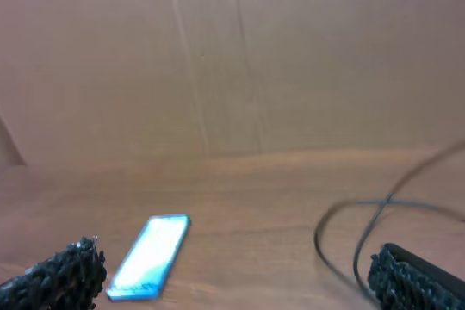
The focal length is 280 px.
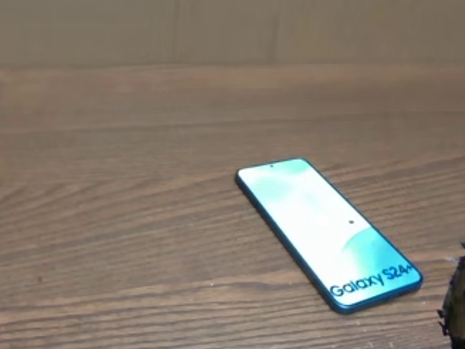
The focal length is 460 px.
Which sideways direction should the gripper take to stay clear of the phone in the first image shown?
right

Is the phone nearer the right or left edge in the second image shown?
right

